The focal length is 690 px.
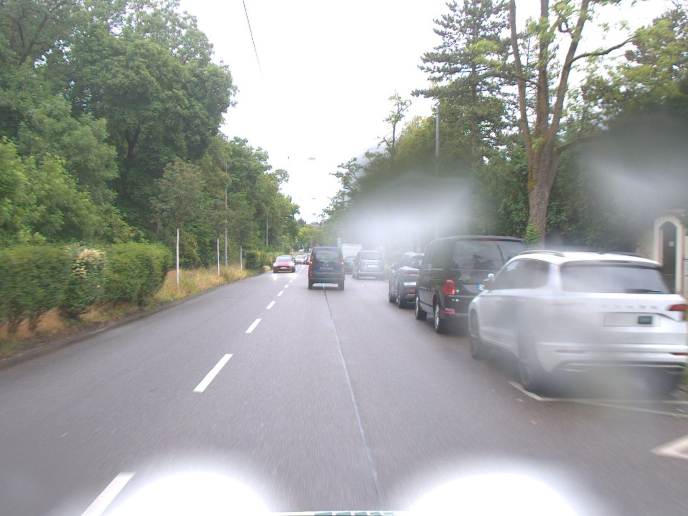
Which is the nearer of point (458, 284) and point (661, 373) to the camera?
point (661, 373)

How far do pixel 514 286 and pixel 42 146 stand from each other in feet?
93.9

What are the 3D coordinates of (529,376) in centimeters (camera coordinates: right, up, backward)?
(218, -132, -819)

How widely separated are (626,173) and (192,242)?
44634 mm

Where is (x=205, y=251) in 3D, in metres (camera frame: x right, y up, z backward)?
(-13.73, 0.57, -68.61)

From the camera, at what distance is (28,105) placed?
3366 centimetres

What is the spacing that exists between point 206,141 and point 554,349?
4016 centimetres

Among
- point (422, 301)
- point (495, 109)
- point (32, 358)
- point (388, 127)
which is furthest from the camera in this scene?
point (388, 127)

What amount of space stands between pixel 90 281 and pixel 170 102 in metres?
30.2

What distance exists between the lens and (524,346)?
8.61 meters

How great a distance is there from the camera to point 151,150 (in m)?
42.6

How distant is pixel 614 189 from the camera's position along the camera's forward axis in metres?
20.5

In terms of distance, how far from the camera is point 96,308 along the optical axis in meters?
16.4

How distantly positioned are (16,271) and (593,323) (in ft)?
28.2

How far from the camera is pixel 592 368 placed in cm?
764

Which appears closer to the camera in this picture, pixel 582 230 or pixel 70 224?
pixel 582 230

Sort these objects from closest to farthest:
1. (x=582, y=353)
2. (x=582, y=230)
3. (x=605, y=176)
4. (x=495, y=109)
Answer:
(x=582, y=353), (x=605, y=176), (x=582, y=230), (x=495, y=109)

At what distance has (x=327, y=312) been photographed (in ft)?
59.4

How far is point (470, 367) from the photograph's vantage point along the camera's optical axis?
9.85 m

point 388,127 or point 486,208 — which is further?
point 388,127

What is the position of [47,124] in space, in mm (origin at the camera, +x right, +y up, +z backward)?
(-13993, 5980, -32528)

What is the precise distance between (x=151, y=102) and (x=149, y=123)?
4.96ft

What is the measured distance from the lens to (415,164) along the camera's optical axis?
50.2 m
